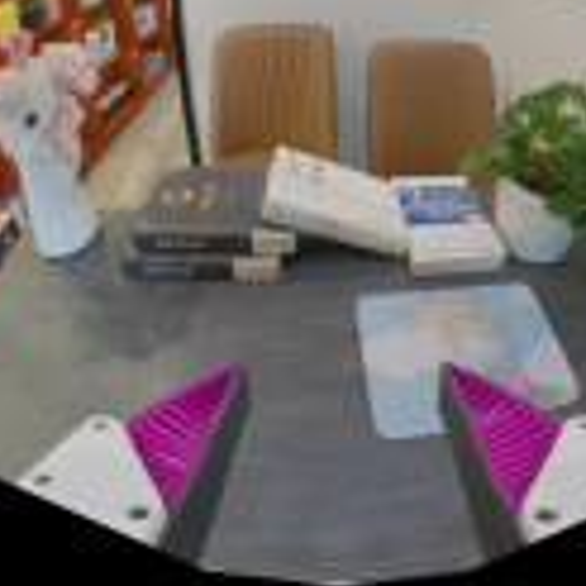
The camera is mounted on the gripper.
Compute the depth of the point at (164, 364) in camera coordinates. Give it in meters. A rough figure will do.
0.49 m

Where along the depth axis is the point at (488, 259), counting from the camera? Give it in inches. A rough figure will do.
22 in

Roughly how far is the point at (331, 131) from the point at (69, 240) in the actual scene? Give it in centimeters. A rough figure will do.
96 cm

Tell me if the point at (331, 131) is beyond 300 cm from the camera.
Nope

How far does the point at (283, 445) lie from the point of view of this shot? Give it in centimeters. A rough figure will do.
42 cm

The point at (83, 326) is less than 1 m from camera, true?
Yep

